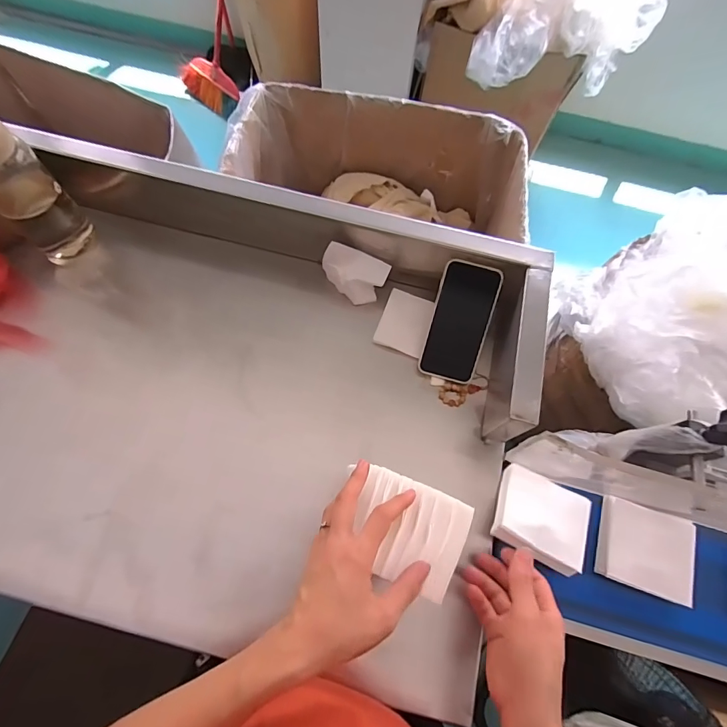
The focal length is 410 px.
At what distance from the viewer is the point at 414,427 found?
0.552 m

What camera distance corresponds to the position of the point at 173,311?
0.578 m

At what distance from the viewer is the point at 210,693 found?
0.296 metres

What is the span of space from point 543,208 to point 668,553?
1875mm

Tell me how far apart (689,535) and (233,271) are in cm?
65.8

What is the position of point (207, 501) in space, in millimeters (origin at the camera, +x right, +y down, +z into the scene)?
(-186, 165, 495)

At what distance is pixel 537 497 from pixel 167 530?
42.2cm

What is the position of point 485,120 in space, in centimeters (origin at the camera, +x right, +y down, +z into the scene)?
(25.5, -50.6, 86.2)

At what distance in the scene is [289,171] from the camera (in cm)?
104.2

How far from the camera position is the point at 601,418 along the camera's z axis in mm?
928

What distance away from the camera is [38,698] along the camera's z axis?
1050mm

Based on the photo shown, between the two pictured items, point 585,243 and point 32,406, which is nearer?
point 32,406

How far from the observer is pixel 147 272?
593 mm

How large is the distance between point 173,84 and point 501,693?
7.969 feet

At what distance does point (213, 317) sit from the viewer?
0.574m

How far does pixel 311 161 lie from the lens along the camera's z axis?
100.9 centimetres

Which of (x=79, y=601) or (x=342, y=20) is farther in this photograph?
(x=342, y=20)

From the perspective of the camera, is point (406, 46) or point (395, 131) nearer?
point (395, 131)

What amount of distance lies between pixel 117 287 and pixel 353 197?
0.586 meters

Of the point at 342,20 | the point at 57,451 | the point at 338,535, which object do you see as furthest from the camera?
the point at 342,20

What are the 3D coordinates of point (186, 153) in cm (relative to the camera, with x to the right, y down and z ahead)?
(-42.8, -50.7, 100.1)

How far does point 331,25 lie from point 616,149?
1307mm

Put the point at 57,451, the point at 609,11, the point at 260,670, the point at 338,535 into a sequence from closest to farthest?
the point at 260,670 < the point at 338,535 < the point at 57,451 < the point at 609,11
